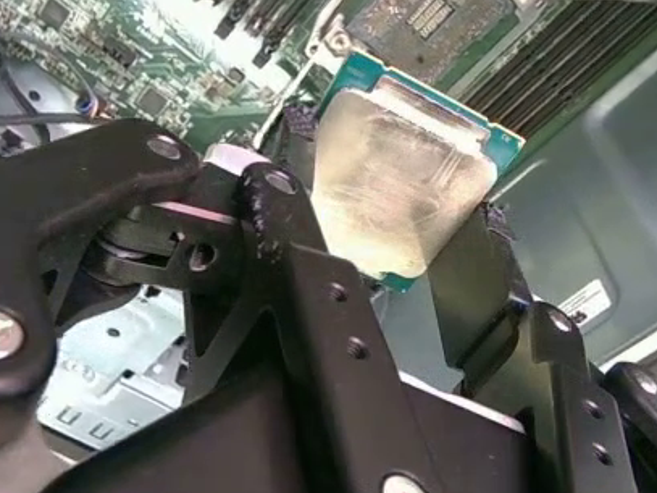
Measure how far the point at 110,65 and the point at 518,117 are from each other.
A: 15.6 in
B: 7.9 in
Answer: B
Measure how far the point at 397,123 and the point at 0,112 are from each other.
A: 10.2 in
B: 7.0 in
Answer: A
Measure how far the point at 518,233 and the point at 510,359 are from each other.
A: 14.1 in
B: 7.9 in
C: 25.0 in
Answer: B
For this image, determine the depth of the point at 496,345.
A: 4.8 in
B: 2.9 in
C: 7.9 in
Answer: A
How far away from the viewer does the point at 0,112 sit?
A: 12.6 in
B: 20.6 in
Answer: A
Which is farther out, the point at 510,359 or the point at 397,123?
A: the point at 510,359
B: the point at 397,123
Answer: B
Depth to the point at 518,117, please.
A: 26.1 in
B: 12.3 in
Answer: B
